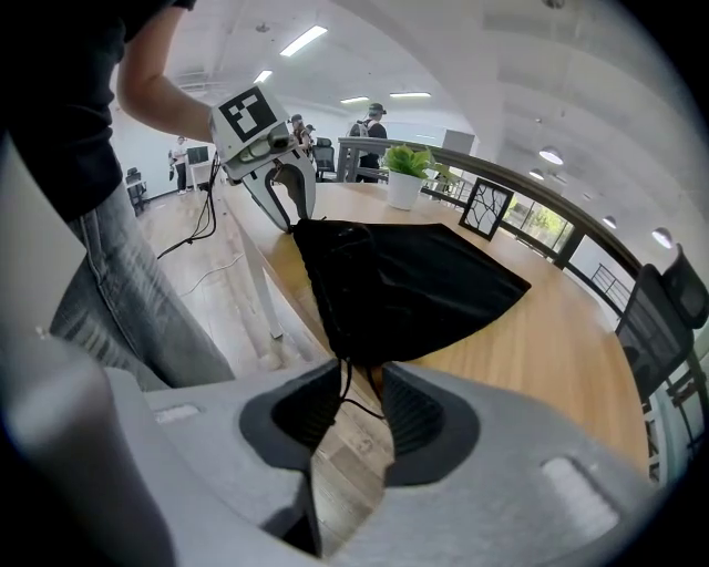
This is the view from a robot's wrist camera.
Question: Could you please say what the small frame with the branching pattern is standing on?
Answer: The wooden table

Question: What's the depth to the spot at (487,260) (mm)?
Answer: 272mm

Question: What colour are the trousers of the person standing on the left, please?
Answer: Greyish blue

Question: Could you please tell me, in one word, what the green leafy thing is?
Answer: Plant

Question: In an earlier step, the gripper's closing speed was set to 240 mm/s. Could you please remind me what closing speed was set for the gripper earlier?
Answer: The gripper's closing speed was set to 240 mm/s.

